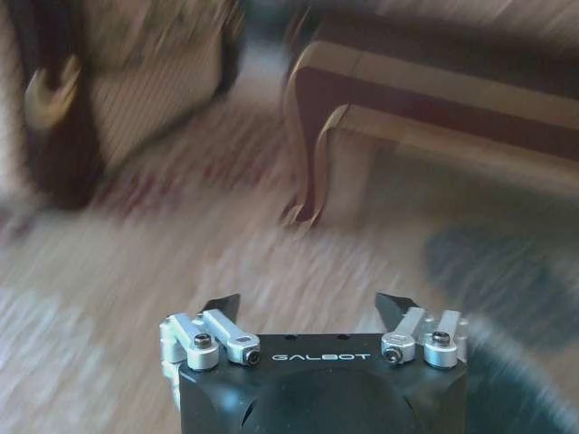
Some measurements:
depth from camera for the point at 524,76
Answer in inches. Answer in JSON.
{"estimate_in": 20.7}
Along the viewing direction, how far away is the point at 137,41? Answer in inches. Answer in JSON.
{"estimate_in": 29.4}
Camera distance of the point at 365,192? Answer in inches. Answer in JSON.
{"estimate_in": 39.8}
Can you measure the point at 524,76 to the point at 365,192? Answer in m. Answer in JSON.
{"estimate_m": 0.521}
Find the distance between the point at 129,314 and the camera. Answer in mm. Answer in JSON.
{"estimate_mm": 631}
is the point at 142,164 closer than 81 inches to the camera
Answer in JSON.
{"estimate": true}
